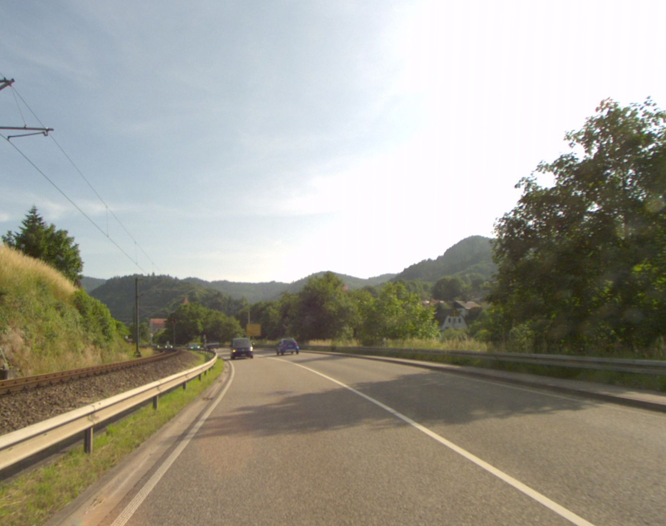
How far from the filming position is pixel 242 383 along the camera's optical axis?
57.6 feet

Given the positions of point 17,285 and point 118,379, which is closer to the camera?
point 118,379

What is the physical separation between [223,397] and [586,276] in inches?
463

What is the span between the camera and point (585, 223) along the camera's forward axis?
1552 cm

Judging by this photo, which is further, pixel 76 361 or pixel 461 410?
pixel 76 361

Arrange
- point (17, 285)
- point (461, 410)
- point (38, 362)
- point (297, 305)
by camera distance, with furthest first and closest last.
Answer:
point (297, 305), point (17, 285), point (38, 362), point (461, 410)

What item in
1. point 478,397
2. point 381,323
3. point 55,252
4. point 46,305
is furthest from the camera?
point 55,252

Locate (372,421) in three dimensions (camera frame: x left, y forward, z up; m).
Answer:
(-0.73, 8.45, -3.01)

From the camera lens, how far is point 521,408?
9.30 m

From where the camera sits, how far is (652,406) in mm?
8624

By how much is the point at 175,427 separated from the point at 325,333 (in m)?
49.6

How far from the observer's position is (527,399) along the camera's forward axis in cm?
1051

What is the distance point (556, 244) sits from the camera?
1726cm

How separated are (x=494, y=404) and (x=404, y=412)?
2.10 meters

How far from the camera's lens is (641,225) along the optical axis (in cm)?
1542

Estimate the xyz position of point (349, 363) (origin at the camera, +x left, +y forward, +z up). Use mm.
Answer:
(-793, 24943, -5575)

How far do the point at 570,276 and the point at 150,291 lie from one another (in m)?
37.4

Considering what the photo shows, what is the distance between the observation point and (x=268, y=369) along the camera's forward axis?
25.0 metres

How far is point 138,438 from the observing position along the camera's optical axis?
271 inches

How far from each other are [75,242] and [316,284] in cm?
2872

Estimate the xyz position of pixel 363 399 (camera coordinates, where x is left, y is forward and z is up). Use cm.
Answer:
(-75, 1135, -347)

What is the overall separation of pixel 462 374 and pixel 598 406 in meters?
6.46

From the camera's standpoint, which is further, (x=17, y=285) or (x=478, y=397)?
(x=17, y=285)
